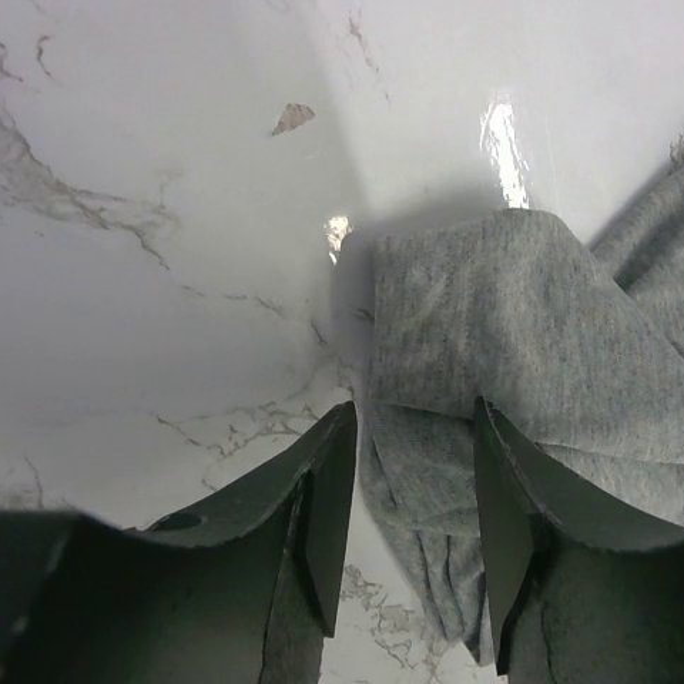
Determine whether the grey cloth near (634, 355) is within 100 mm of the end-effector fingertips. (Y/N)
Y
